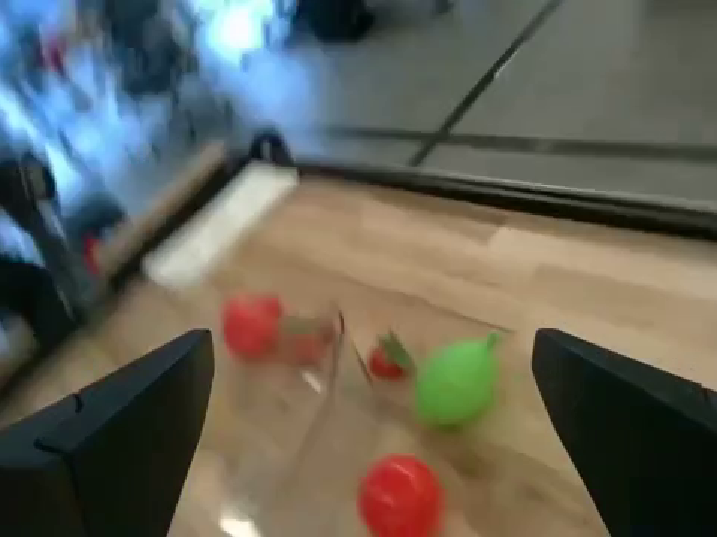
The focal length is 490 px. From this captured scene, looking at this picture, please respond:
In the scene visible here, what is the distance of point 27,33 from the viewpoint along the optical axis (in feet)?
9.898

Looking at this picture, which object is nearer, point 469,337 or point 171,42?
point 469,337

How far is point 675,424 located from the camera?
71mm

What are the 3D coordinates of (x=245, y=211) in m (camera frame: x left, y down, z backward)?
(0.157, -0.080, -0.673)

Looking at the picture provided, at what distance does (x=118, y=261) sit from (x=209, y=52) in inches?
142.42

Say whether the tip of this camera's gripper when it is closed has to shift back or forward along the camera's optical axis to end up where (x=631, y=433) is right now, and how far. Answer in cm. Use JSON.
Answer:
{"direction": "back", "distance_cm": 3.0}

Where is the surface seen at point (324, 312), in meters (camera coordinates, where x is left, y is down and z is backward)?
(0.034, 0.044, -0.492)

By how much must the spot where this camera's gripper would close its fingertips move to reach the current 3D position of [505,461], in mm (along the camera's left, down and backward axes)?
(-91, 111, -218)

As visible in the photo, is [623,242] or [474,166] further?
[474,166]

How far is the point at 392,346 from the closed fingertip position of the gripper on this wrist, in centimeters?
28.7

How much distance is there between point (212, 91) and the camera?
3.626m

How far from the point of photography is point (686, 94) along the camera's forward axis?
1.764 metres

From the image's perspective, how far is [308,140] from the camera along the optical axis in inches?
105.84

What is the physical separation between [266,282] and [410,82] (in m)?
2.394

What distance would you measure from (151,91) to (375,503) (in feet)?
12.902

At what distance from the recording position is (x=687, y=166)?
153.8cm

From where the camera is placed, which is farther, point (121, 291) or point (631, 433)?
point (121, 291)

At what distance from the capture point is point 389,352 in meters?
0.389

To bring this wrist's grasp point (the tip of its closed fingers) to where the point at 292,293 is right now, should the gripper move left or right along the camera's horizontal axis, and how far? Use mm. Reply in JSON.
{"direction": "left", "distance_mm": 80}

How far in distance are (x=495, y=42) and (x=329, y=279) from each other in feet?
8.270

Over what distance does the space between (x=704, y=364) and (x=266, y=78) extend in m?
3.799

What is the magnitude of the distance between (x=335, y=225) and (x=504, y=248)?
0.691ft

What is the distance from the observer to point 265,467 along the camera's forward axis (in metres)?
0.395

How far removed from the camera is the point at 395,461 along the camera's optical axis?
0.314 meters

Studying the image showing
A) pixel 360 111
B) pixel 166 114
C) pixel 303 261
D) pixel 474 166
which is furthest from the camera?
pixel 166 114

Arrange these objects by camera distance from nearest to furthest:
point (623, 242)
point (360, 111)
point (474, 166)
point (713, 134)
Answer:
point (623, 242), point (713, 134), point (474, 166), point (360, 111)

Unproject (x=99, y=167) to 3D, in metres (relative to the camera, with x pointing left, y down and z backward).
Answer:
(1.762, -0.685, -3.229)
